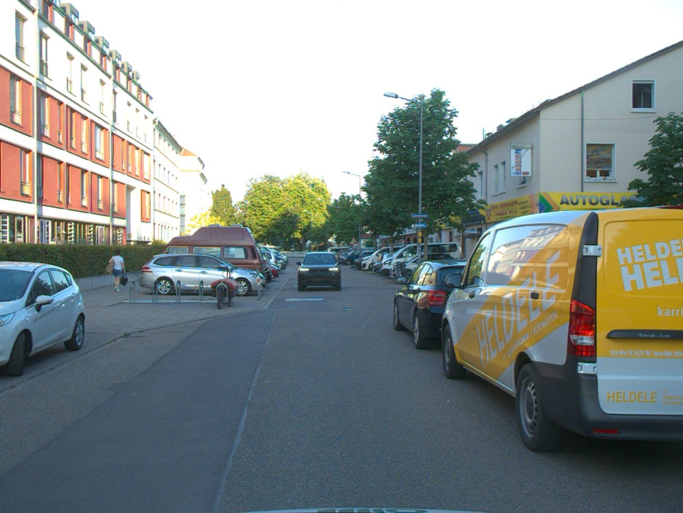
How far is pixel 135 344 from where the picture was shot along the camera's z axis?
12.9 m

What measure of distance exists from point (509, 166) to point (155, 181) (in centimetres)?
4177

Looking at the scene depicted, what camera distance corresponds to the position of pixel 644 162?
96.2 ft

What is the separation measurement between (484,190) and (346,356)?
34507 mm

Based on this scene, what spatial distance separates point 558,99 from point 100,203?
33783 millimetres

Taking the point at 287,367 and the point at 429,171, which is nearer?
the point at 287,367

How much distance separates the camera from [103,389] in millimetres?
8346

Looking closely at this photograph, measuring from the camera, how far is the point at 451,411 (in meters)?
6.87

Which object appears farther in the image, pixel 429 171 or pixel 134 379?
pixel 429 171

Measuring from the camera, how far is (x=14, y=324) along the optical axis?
30.5 ft

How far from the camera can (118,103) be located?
5526cm

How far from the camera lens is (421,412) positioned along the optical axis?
6.90 m

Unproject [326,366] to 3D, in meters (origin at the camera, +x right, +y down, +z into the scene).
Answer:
(-0.21, 1.45, 9.59)

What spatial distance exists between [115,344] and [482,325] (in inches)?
327

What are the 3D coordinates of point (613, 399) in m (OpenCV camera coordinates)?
(1.85, 0.93, 4.71)

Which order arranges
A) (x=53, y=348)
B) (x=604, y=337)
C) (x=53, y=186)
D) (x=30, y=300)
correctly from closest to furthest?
(x=604, y=337) → (x=30, y=300) → (x=53, y=348) → (x=53, y=186)

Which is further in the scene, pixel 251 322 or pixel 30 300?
pixel 251 322

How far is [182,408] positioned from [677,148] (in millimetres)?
27634

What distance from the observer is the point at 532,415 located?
570cm

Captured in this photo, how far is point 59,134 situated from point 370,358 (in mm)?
38211

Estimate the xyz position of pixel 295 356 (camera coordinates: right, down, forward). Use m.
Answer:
(-0.70, 1.44, 10.38)

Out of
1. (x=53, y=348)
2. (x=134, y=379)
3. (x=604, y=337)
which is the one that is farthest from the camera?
(x=53, y=348)

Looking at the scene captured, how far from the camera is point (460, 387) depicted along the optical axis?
26.9ft
